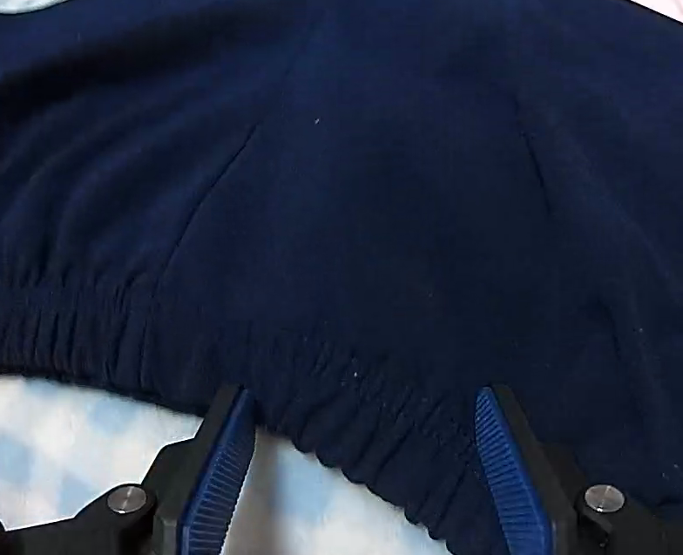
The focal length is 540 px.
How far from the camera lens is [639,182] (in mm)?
135

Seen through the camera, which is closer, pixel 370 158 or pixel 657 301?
pixel 657 301

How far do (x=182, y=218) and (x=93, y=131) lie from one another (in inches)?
2.39

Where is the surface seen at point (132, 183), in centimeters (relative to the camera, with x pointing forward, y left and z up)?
(16.1, 6.7, 3.0)

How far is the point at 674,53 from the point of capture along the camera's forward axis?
160mm

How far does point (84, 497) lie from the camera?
0.116 m

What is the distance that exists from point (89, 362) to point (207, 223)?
5.2 cm

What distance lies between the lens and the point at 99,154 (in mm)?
170

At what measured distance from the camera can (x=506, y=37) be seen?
0.540 ft

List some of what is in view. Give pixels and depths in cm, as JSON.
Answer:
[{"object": "navy blue garment", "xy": [409, 172], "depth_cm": 14.3}, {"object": "gathered elastic waistband", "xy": [60, 321], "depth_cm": 14.1}]

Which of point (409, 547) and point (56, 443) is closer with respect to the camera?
point (409, 547)

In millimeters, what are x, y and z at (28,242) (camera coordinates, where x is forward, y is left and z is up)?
(155, 103, 11)

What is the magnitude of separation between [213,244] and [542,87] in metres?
0.111

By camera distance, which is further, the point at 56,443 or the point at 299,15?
the point at 299,15

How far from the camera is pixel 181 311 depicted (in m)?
0.136

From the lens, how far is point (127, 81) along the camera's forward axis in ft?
0.611

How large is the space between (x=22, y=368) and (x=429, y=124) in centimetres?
14.0

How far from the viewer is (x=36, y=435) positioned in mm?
127
